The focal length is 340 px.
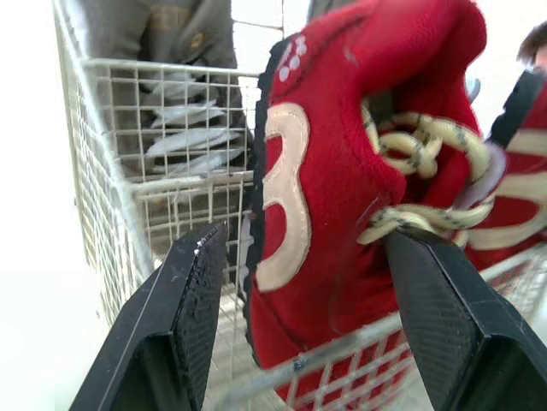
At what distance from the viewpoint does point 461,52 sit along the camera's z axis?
0.298ft

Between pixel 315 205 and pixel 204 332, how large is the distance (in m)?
0.043

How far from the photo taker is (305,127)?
0.312ft

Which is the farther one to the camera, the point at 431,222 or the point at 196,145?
the point at 196,145

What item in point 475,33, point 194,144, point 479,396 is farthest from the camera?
point 194,144

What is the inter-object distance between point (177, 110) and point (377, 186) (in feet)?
0.551

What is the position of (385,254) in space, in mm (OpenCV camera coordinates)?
(33, 15, 102)

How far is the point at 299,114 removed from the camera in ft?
0.320

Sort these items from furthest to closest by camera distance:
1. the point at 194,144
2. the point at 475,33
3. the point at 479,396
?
the point at 194,144
the point at 475,33
the point at 479,396

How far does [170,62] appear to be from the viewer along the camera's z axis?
0.653 ft

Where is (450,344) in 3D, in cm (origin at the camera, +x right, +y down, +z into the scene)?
(3.5, 2.8, 6.7)

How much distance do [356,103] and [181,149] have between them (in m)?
0.165

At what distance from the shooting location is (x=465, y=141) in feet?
0.310

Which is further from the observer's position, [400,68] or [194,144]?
[194,144]

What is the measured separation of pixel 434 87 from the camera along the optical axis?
97 millimetres

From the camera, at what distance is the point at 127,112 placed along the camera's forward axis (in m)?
0.203

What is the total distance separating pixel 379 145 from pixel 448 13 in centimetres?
3.7

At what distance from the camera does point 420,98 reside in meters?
0.100

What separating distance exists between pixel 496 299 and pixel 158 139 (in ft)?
0.671

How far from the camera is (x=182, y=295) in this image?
0.066 meters

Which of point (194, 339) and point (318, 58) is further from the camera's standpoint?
point (318, 58)

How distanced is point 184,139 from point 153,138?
0.020 m

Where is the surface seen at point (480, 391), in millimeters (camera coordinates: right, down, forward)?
(38, 35, 62)
